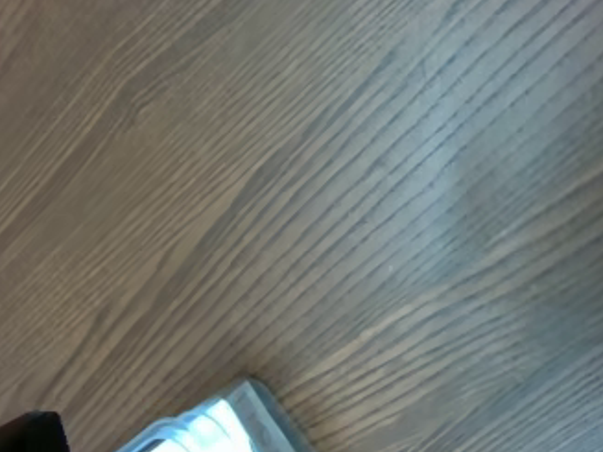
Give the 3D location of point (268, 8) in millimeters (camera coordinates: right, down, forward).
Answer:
(-19, -130, 359)

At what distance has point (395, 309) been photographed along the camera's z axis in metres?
0.356

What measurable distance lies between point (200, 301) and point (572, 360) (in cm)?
23.4

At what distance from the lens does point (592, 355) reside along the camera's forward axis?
31.8cm

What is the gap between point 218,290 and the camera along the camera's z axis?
398 millimetres

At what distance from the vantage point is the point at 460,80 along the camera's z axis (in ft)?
1.064

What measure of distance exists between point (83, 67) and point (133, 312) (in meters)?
0.170

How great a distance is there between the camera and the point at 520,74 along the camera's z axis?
0.312m

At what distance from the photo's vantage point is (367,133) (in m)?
0.347

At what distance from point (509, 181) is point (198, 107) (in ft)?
0.646

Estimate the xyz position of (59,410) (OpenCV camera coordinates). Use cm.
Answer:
(-18.1, 13.9, 46.2)

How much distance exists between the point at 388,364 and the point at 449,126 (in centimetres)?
14.7

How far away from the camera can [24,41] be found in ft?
1.400

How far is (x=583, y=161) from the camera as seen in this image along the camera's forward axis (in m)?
0.307

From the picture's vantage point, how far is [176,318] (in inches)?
16.27

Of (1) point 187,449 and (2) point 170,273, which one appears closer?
(1) point 187,449

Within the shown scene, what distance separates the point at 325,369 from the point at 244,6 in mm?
229

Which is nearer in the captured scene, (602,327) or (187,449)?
(602,327)

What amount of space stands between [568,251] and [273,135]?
184mm

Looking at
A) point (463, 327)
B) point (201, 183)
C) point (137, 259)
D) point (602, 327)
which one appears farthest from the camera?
point (137, 259)

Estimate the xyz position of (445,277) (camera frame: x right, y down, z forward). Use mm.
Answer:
(84, 30, 342)

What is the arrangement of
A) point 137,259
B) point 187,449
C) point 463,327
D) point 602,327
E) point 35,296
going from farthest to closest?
point 35,296
point 137,259
point 187,449
point 463,327
point 602,327

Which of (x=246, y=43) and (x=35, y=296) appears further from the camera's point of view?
(x=35, y=296)
